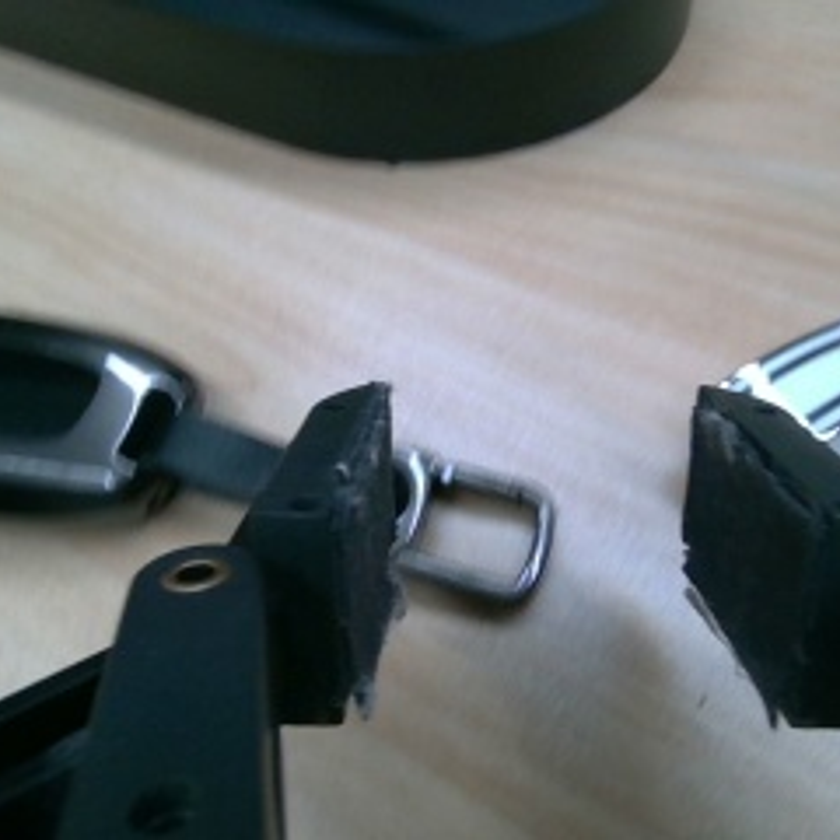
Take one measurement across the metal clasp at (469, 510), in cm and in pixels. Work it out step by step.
Real size ≈ 2.1 cm
Endpoints: (448, 585), (481, 470)
Apparent size = sqrt((481 - 448)^2 + (585 - 470)^2) = 120 px
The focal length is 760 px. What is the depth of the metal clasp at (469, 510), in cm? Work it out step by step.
Distance from the camera = focal length * real size / apparent size = 760 * 2.1 / 120 = 13.3 cm
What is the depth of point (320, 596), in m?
0.07
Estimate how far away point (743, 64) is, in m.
0.20
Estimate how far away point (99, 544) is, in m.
0.13
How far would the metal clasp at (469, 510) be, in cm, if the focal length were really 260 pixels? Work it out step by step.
Distance from the camera = focal length * real size / apparent size = 260 * 2.1 / 120 = 4.5 cm
